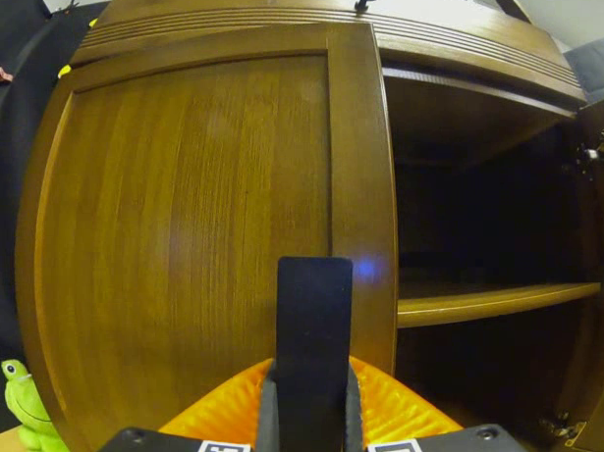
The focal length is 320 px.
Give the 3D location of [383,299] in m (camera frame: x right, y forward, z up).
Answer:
(0.041, 0.150, -0.042)

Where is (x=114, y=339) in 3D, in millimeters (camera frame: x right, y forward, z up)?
(-122, 166, -85)

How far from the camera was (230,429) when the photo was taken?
81mm

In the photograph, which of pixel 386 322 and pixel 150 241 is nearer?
pixel 386 322

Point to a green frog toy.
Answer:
(30, 414)

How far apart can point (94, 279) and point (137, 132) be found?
0.376 ft

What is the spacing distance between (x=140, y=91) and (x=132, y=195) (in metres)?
0.089

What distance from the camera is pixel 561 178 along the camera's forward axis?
0.296 meters

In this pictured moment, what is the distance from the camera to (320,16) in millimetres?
226

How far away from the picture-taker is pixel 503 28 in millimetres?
245

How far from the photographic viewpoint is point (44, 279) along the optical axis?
175 millimetres

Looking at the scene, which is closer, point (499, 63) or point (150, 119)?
point (150, 119)

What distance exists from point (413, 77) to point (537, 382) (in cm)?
46.8

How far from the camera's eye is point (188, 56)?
0.586 ft

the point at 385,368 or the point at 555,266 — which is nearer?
the point at 385,368

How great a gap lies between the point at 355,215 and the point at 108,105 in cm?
19.9

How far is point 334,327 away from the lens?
11.6 centimetres

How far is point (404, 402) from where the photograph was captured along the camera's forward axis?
0.096 meters
